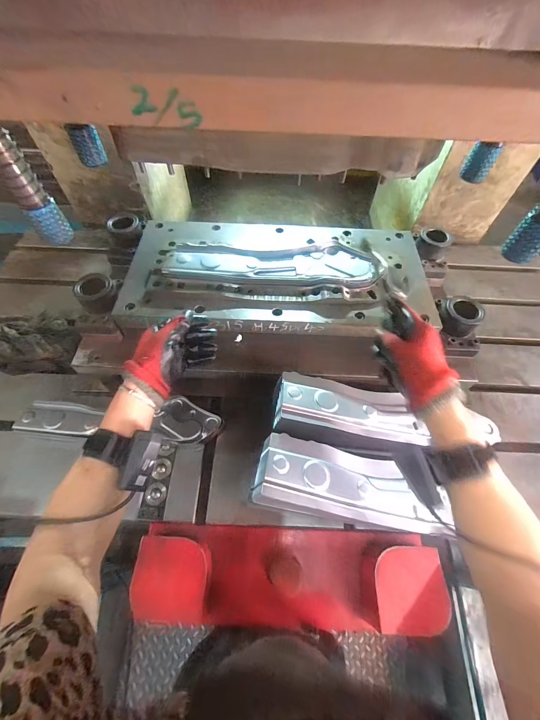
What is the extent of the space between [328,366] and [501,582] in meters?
0.42

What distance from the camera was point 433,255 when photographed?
69.1 cm

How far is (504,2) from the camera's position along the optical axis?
233mm

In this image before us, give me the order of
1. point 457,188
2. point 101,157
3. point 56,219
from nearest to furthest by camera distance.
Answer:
point 56,219 → point 101,157 → point 457,188

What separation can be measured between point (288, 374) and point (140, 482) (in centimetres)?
29.6

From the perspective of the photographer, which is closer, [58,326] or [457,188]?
[58,326]

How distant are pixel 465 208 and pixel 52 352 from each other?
4.125 ft

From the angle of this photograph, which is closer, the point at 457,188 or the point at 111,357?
the point at 111,357

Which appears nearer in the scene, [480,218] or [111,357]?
[111,357]

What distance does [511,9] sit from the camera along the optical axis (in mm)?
236

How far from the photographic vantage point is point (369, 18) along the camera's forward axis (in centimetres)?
25.5

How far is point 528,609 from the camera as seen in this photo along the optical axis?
26.7cm

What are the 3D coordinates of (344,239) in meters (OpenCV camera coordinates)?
(0.166, -0.270, 0.664)

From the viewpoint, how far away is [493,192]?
876mm

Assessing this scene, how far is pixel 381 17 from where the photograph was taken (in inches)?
9.98

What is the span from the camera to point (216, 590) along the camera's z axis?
1.704ft

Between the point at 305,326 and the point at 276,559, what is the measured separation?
45.0 centimetres

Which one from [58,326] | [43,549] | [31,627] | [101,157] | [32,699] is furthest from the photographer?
[58,326]

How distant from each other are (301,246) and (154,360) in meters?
0.43

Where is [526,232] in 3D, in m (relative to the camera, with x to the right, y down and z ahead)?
(0.361, -0.180, 0.417)

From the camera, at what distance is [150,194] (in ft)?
3.25

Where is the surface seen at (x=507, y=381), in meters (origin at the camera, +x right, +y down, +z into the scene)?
(0.622, 0.056, 0.773)

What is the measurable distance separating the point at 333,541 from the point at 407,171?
0.66 metres
